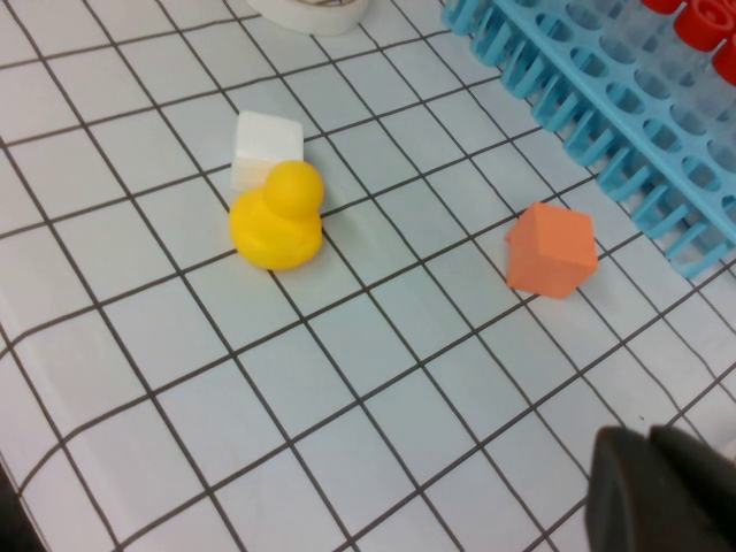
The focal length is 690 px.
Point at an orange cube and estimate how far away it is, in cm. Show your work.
Pixel: (550, 240)
Opposite edges: (540, 293), (562, 208)
Apparent size = sqrt((562 - 540)**2 + (293 - 208)**2) = 88 px
True size ~ 4.8 cm
Distance = focal length * true size / apparent size = 690 * 4.8 / 88 = 37.6 cm
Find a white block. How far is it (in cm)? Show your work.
Pixel: (269, 140)
Opposite edges: (234, 150), (303, 154)
Apparent size = sqrt((303 - 234)**2 + (154 - 150)**2) = 69 px
True size ~ 3.5 cm
Distance = focal length * true size / apparent size = 690 * 3.5 / 69 = 35.0 cm
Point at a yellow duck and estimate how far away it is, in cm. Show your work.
Pixel: (274, 217)
Opposite edges: (277, 166), (277, 269)
Apparent size = 269 - 166 = 103 px
True size ~ 5.0 cm
Distance = focal length * true size / apparent size = 690 * 5.0 / 103 = 33.5 cm
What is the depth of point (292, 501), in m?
0.295
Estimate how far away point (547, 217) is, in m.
0.374
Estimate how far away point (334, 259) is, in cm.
36.2
